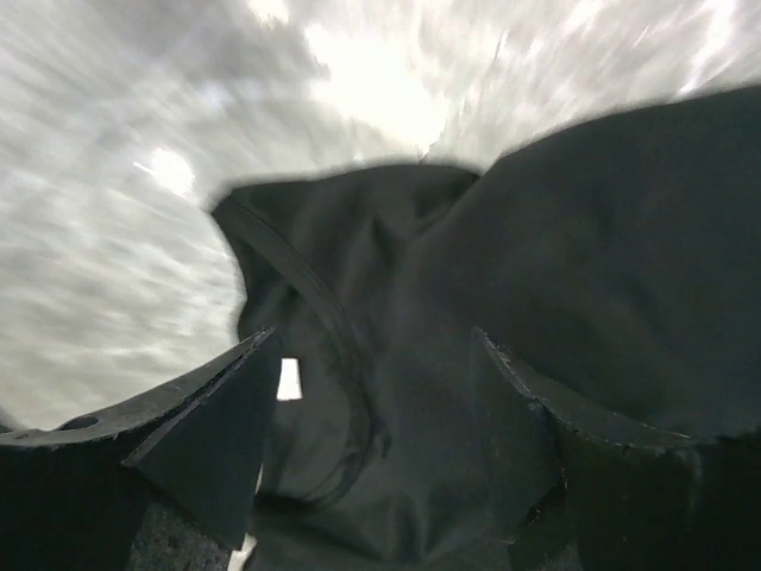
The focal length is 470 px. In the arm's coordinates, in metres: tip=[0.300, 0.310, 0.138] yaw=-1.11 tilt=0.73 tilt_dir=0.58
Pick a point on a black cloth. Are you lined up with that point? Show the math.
Black cloth: pixel (601, 252)
Spot straight below the gripper: (404, 285)
Error right in the picture ~ 0.099 m
Error up in the picture ~ 0.020 m
Picture right, in the arm's axes = (cos(yaw), sin(yaw)) = (cos(-1.11), sin(-1.11)) = (0.445, -0.896)
Picture up, in the arm's axes = (-sin(yaw), cos(yaw)) = (0.896, 0.445)
Move = error right * picture right + error up * picture up = 0.099 * (0.445, -0.896) + 0.020 * (0.896, 0.445) = (0.062, -0.080) m
Target = tip + move = (0.300, 0.310) + (0.062, -0.080) = (0.362, 0.230) m
Distance to move = sqrt(0.062**2 + (-0.080)**2) = 0.101 m
Lined up (within 0.02 m)? 0.101 >= 0.02, so no
